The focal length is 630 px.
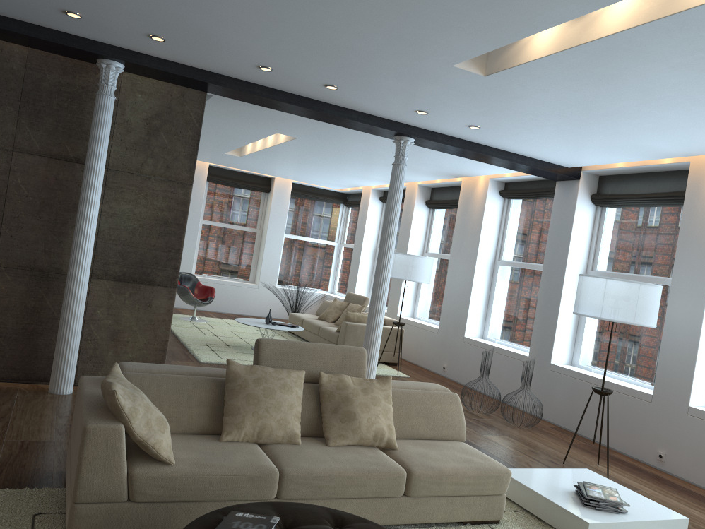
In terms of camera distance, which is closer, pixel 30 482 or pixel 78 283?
pixel 30 482

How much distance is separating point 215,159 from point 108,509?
9496mm

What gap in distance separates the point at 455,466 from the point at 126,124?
4.15m

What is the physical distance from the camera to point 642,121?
5058mm

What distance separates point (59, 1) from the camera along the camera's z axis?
4358 millimetres

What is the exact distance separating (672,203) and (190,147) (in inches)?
195

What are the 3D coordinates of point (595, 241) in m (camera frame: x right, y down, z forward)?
(2.94, -0.28, 7.57)

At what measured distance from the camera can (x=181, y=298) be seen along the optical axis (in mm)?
11005

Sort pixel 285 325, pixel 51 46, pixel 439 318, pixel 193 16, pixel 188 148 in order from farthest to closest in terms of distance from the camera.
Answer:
1. pixel 439 318
2. pixel 285 325
3. pixel 188 148
4. pixel 51 46
5. pixel 193 16

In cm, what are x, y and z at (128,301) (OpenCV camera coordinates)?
(-210, 35, 585)

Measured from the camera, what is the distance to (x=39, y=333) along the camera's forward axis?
18.2 ft

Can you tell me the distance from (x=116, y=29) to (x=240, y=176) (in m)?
8.53

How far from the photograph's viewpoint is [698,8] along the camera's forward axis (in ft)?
9.96

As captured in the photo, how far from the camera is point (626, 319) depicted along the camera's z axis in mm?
5282

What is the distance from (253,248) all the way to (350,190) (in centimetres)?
247

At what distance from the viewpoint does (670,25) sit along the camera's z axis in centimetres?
326

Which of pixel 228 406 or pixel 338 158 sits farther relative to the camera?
pixel 338 158

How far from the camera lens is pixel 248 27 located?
4.29m

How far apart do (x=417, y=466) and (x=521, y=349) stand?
200 inches

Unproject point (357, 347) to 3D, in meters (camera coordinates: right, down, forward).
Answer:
(0.03, 0.57, 4.31)

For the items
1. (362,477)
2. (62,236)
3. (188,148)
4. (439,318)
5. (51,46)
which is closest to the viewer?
(362,477)

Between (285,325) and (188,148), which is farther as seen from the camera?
(285,325)

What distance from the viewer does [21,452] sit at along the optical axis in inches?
156
